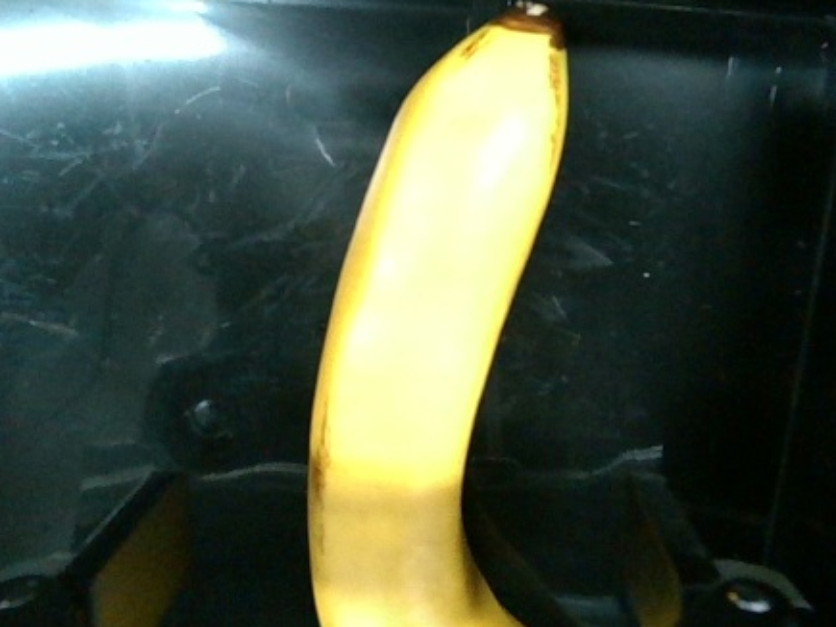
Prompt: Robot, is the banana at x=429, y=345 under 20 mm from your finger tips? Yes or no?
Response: No.

